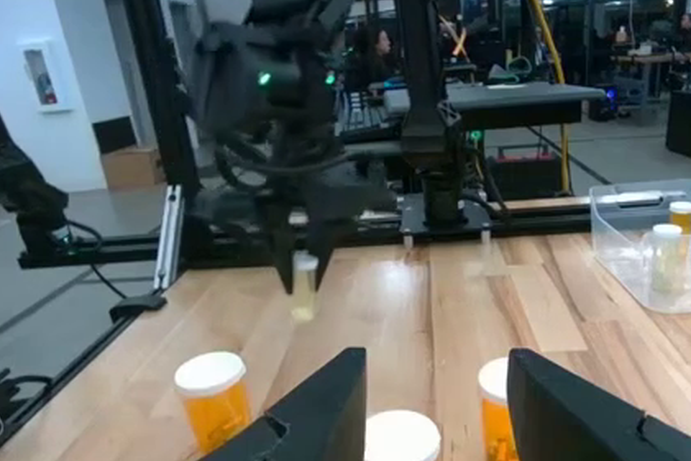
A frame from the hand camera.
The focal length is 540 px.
Sideways adjustment for the round white cap at (493, 371)? Answer: right by 1.9 inches
how far away is the round white cap at (493, 371) from the camera in this shot Answer: about 12.4 inches
how far is the round white cap at (493, 371) off the gripper line vertically in the hand cam Answer: down by 4.2 inches
